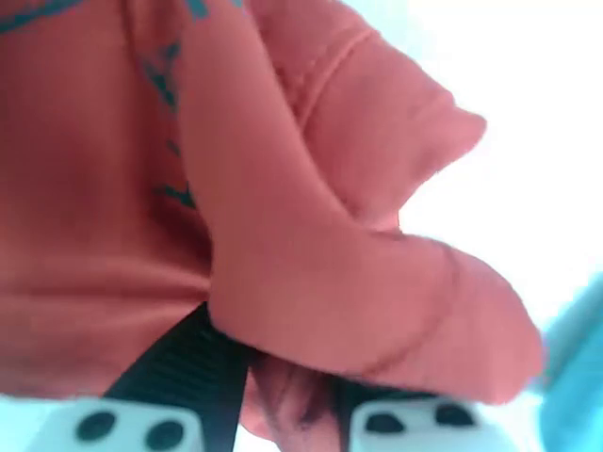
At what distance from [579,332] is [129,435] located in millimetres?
140

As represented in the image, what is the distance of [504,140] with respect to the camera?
11.2 cm

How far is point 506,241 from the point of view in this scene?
0.129 m

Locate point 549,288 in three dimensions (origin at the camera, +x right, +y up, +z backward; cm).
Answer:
(7.7, -2.0, -13.7)

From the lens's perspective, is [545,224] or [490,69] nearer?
[490,69]

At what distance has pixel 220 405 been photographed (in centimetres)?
8.2

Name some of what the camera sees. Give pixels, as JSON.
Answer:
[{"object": "red shirt", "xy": [311, 236]}]

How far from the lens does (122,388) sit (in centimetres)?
8.1

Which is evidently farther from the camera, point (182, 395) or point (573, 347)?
point (573, 347)

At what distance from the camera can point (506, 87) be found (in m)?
0.105

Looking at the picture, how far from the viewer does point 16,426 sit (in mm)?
198

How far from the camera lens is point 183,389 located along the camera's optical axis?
0.274 feet

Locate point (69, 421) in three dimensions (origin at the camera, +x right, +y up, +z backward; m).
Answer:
(-0.040, -0.032, -0.070)

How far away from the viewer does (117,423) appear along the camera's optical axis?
0.233 feet

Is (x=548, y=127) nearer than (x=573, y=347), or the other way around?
(x=548, y=127)

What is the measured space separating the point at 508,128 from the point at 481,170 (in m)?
0.013

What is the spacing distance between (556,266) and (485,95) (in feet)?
0.201
